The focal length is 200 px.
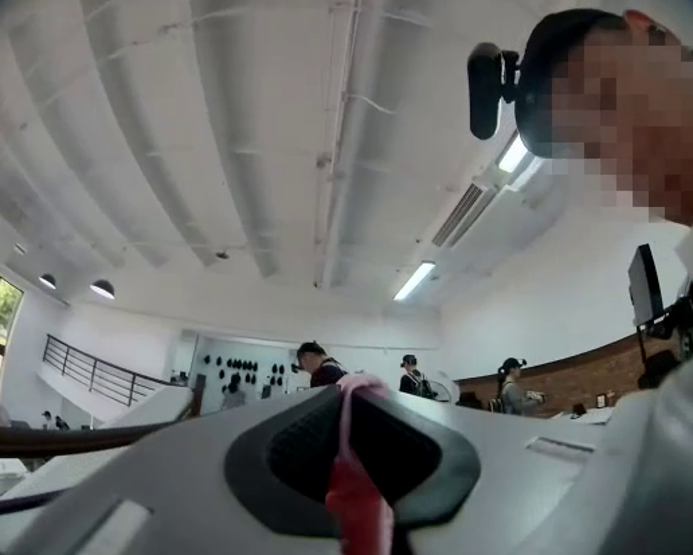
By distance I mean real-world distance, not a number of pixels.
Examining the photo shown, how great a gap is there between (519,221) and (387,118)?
8.631 feet

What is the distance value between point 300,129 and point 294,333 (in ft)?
14.487

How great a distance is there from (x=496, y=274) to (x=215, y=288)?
7161 millimetres

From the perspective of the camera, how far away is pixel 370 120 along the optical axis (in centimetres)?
205.3

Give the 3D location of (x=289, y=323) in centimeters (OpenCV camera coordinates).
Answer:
(-150.2, 119.6, 513.8)

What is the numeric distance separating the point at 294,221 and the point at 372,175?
1.744 m

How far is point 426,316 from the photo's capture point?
5706 millimetres

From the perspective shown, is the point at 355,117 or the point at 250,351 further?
the point at 250,351

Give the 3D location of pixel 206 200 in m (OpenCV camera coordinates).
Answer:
(-2.717, -1.518, 3.381)

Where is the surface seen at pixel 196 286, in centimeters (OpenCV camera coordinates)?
(-431.7, 23.3, 508.0)

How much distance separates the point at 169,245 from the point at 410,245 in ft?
19.464

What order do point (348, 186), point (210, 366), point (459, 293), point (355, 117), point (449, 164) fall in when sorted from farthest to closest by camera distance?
point (210, 366) → point (459, 293) → point (348, 186) → point (449, 164) → point (355, 117)

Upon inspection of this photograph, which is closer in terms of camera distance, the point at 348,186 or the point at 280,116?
the point at 280,116

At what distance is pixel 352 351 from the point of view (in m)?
4.992

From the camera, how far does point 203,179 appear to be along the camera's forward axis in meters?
2.981

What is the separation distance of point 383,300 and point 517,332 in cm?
347.1

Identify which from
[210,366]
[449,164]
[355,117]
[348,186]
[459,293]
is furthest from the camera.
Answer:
[210,366]

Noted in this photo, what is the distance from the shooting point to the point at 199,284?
201.81 inches

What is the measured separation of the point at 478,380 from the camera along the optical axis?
3.829 metres

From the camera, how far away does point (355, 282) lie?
18.015ft

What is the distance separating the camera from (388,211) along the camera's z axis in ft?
10.737

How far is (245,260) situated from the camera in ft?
16.519

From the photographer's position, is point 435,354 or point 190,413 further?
point 435,354
